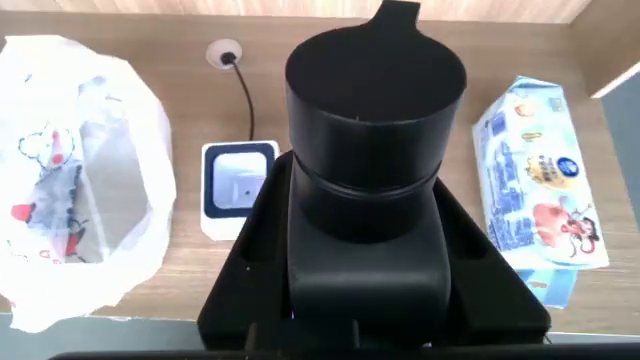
Which one's nearer, the bag at (81, 171) or the scanner at (238, 185)?
The scanner.
From the camera's point of view, is the wipes pack at (534, 180) more than 60 cm away? Write 1 for yes and 0 for no.
0
I want to know how far the wipes pack at (534, 180) is from the scanner at (238, 185).
33.6 cm.
I'd like the distance from the camera to the spot at (617, 215).
45.2 cm.
